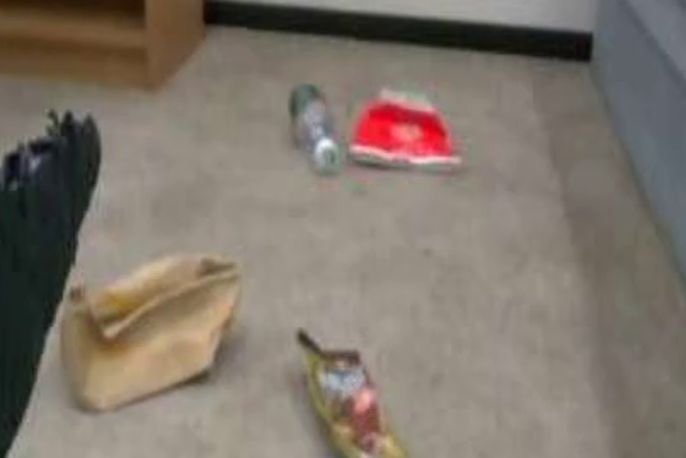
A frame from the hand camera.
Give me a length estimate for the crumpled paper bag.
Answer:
16.7 centimetres
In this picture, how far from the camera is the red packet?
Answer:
124.7 centimetres
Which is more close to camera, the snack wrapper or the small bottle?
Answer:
the snack wrapper
